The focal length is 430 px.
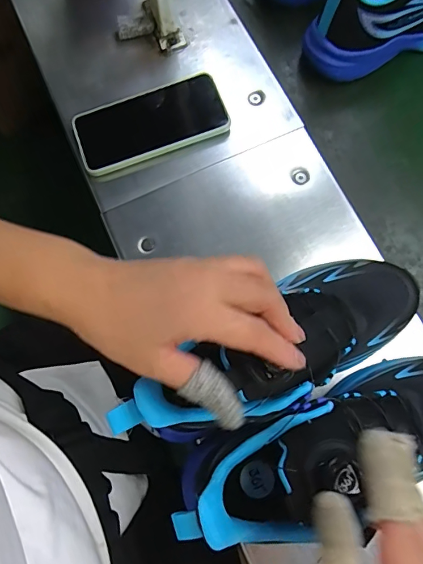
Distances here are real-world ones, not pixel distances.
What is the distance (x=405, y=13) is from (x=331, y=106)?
111 mm

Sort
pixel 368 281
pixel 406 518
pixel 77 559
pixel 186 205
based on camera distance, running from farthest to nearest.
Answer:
pixel 186 205 > pixel 368 281 > pixel 77 559 > pixel 406 518

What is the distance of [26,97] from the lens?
117.7 centimetres

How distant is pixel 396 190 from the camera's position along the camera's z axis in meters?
0.473

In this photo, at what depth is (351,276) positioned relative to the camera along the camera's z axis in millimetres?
367

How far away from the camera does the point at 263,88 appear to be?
486 mm

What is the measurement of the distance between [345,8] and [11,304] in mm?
421

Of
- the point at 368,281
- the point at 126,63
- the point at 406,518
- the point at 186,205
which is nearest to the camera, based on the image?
the point at 406,518

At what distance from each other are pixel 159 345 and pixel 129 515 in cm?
18.2

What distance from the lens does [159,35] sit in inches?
19.96

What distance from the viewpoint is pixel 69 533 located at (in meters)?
0.256

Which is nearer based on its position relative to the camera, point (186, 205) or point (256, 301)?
point (256, 301)

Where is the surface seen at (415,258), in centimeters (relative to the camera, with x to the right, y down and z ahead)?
(21.2, -2.4, 44.6)

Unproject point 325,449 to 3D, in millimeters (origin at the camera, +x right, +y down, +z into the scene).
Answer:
(73, 106, 272)

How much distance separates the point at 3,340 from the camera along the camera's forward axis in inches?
17.14

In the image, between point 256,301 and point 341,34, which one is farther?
point 341,34

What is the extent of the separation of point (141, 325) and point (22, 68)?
112.8 centimetres

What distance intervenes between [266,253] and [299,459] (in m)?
0.218

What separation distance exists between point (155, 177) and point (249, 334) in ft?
0.892

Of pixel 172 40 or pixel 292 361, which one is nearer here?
pixel 292 361

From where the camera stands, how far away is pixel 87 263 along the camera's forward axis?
25.2 cm

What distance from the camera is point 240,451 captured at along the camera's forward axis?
0.294 m

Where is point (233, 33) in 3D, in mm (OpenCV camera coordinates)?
(26, -294, 508)
